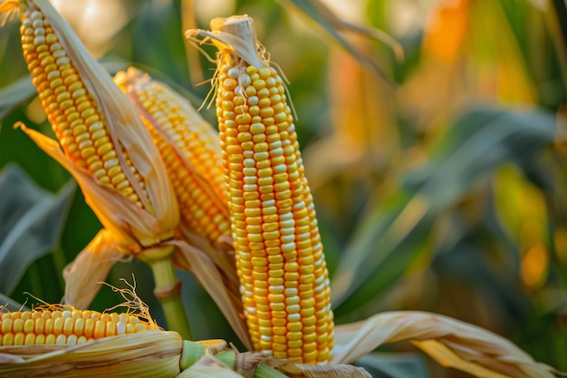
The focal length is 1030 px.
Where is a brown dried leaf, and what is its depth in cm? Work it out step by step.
Location: (105, 200)
Endpoints: (20, 126), (154, 237)
Apparent size = √((154 − 20)² + (237 − 126)²) = 174 px
Actual size ≈ 9.4 cm
Depth = focal length × actual size / apparent size = 1030 × 9.4 / 174 = 55.6 cm
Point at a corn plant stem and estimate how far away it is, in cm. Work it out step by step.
Location: (172, 295)
Endpoints: (153, 251), (184, 339)
Apparent size = √((184 − 153)² + (339 − 251)²) = 93 px
Actual size ≈ 5.2 cm
Depth = focal length × actual size / apparent size = 1030 × 5.2 / 93 = 57.6 cm
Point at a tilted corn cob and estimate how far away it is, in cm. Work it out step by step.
Location: (269, 201)
Endpoints: (234, 16), (302, 362)
Apparent size = √((302 − 234)² + (362 − 16)²) = 353 px
Actual size ≈ 18.2 cm
Depth = focal length × actual size / apparent size = 1030 × 18.2 / 353 = 53.1 cm
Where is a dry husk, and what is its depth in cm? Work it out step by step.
Location: (213, 276)
Endpoints: (181, 227), (251, 348)
Apparent size = √((251 − 181)² + (348 − 227)²) = 140 px
Actual size ≈ 7.8 cm
Depth = focal length × actual size / apparent size = 1030 × 7.8 / 140 = 57.4 cm
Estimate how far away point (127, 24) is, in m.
0.757
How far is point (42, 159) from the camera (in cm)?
68.3
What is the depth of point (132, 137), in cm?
56.2
